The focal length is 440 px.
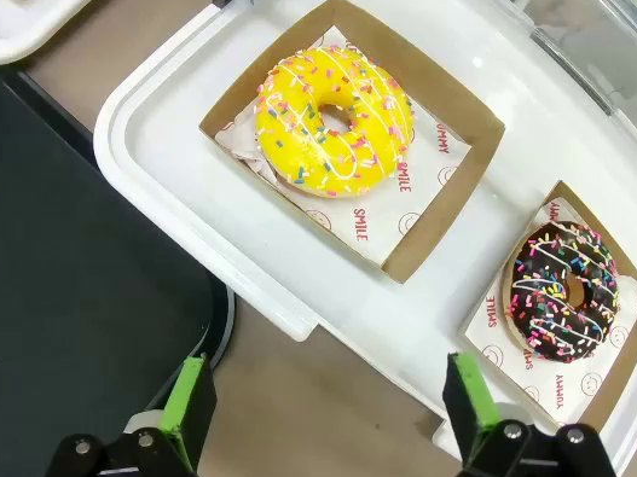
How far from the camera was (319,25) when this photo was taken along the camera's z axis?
0.260 metres

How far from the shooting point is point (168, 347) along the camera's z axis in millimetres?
240

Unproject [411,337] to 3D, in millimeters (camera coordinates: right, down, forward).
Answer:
(57, 60, 256)

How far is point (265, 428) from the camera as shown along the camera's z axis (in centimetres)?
24.2

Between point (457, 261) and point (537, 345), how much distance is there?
0.075m

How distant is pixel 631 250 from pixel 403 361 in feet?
0.741

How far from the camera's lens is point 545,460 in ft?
0.280

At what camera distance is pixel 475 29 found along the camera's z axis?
303 millimetres

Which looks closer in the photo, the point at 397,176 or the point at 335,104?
the point at 335,104

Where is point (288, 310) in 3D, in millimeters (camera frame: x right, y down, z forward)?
(-16, 39, 230)

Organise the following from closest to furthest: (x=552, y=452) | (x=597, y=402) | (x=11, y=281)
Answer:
1. (x=552, y=452)
2. (x=11, y=281)
3. (x=597, y=402)

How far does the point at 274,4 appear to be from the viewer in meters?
0.273

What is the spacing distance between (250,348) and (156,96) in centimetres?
16.1

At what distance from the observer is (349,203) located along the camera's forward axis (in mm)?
258

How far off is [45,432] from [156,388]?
0.286 feet

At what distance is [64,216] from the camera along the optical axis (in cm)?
24.0

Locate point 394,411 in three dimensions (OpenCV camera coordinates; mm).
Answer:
(48, 108, 255)

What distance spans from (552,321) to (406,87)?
0.579 ft

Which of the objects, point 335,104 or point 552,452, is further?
point 335,104

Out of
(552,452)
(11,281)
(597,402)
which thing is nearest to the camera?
(552,452)

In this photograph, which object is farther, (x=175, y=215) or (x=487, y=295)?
(x=487, y=295)

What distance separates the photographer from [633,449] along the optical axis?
250mm

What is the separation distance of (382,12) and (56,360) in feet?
1.076
